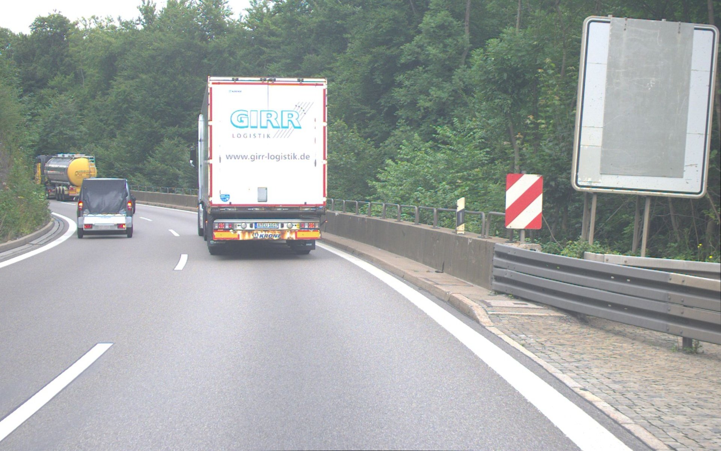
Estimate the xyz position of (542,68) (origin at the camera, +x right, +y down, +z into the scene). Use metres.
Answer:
(4.94, -4.07, 34.49)

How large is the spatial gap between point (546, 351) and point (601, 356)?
57cm

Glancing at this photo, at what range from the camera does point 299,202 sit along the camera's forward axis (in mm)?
26950

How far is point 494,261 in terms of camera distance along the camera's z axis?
18756mm

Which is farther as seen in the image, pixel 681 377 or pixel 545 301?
pixel 545 301

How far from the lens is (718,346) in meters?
12.7

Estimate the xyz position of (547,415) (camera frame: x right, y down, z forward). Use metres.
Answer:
(1.33, 1.35, 9.03)

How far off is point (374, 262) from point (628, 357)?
585 inches

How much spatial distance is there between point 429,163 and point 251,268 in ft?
95.5

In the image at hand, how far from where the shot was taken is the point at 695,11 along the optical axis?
30.9 m

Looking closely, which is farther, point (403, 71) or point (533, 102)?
point (403, 71)

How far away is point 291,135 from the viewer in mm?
26874

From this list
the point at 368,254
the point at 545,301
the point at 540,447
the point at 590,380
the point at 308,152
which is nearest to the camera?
the point at 540,447

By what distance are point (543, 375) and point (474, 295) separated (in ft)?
21.2

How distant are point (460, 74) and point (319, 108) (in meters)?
36.2

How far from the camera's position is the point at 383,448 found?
7.78 meters

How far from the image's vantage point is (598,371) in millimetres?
11445

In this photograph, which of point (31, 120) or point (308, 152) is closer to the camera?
point (308, 152)

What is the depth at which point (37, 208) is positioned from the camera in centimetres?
4026

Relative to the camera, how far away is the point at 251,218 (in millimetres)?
27204

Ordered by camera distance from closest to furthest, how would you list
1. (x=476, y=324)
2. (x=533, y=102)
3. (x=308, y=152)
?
(x=476, y=324) < (x=308, y=152) < (x=533, y=102)

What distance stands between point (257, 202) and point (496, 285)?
922cm

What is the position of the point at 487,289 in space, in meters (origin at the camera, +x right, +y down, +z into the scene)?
(1.91, 1.01, 19.02)
